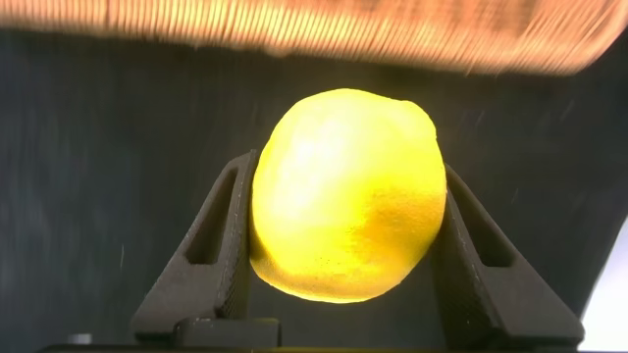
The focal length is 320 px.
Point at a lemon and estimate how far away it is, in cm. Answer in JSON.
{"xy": [347, 202], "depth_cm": 8.4}
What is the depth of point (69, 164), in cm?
23.4
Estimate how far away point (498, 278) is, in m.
0.082
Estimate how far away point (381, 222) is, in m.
0.086
